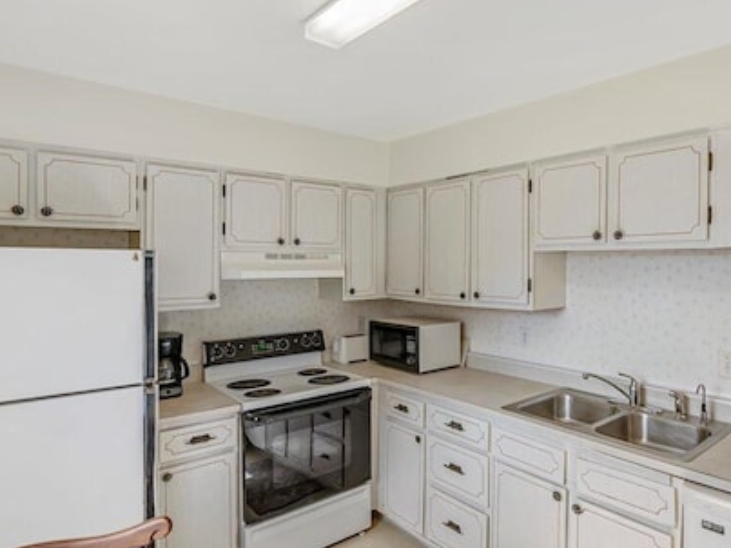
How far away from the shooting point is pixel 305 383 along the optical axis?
119 inches

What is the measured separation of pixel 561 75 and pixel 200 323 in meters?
2.41

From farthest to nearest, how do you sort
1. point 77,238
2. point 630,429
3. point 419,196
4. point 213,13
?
point 419,196 > point 77,238 > point 630,429 > point 213,13

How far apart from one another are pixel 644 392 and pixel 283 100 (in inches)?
94.8

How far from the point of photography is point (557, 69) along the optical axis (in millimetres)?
2167

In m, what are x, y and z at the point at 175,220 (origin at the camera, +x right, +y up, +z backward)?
(-0.98, 0.29, -2.78)

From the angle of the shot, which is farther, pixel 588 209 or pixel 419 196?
pixel 419 196

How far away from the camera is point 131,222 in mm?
2661

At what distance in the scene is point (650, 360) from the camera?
2324mm

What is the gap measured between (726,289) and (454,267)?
1.44 metres

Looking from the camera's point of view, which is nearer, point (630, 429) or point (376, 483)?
point (630, 429)

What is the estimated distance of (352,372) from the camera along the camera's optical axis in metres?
3.23

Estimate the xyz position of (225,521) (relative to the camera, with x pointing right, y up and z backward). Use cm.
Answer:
(-66, -121, -264)

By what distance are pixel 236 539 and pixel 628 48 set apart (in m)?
2.91

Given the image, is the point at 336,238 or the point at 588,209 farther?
the point at 336,238

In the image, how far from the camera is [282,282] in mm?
3421

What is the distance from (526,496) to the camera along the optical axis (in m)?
2.22

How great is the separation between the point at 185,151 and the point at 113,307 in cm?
108

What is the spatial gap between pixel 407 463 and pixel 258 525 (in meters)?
0.82

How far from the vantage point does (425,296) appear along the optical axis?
3234mm

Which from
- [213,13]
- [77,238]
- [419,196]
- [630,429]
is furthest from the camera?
[419,196]

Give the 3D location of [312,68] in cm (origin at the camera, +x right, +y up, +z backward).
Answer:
(-23, 94, -229)

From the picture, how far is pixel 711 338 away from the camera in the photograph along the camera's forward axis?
2090 millimetres
